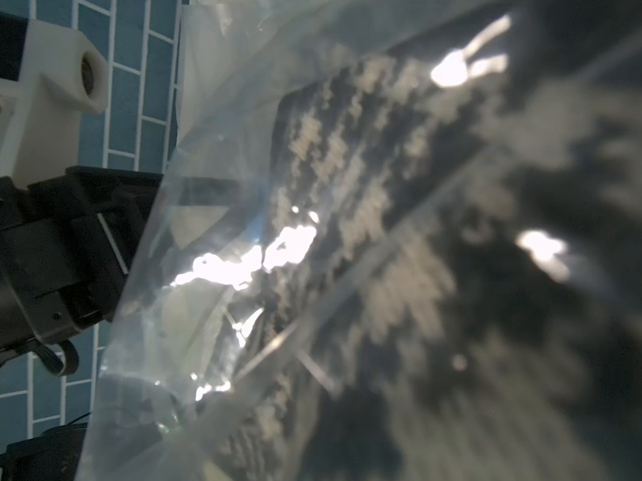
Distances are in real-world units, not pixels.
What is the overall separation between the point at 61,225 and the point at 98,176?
0.080 ft

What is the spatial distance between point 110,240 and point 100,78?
3.28 inches

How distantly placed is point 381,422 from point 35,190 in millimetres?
164

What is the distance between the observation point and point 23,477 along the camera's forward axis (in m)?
0.294

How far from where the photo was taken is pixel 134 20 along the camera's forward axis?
495mm

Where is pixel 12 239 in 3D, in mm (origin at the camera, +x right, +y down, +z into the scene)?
(-115, 0, 129)

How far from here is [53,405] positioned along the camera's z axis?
573 mm

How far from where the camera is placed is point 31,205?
0.459 feet

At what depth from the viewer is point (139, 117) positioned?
1.752ft

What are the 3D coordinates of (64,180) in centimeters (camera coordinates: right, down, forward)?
(-10.8, -2.4, 14.3)

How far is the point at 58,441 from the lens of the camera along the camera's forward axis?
322 mm

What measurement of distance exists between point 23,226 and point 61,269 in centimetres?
2.0

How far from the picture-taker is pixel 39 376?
55.1 centimetres

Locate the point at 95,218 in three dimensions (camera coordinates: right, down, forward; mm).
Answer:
(-98, -9, 146)

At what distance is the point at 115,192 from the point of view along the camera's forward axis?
149 millimetres

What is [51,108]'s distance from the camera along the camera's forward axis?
15.5cm
